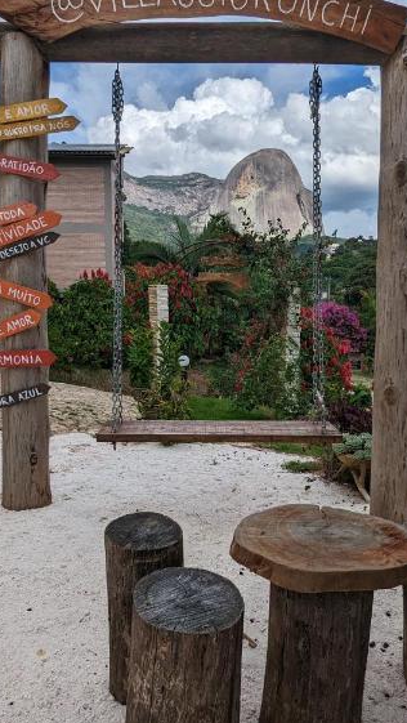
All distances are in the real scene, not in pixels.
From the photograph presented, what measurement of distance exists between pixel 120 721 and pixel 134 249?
15653 mm

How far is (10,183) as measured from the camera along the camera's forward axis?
4366mm

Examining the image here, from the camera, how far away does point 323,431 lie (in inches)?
167

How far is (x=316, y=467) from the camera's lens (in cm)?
615

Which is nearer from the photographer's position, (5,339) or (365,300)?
(5,339)

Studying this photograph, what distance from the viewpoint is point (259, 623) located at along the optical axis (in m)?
3.15

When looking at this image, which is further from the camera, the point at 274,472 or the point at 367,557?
the point at 274,472

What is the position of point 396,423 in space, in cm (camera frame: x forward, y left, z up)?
(400, -127, -40)

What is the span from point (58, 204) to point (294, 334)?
39.5 feet

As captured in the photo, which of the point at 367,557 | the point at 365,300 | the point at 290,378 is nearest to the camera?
the point at 367,557

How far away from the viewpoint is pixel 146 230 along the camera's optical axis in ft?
195

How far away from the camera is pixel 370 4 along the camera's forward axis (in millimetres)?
3813

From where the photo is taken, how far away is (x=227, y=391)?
9.81 metres

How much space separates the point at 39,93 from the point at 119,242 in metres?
1.19

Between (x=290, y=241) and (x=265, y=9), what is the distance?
6192 mm

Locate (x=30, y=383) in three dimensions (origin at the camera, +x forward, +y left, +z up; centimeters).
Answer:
(452, 127, -15)

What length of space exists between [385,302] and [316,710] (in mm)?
2545

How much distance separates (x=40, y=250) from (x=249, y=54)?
2.03m

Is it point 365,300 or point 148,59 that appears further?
point 365,300

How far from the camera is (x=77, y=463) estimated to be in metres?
6.23

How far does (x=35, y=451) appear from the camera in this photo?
460cm

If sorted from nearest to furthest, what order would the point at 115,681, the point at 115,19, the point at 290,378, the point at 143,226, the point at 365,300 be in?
the point at 115,681 → the point at 115,19 → the point at 290,378 → the point at 365,300 → the point at 143,226

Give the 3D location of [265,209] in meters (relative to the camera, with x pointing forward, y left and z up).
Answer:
(74.55, -7.77, 18.97)
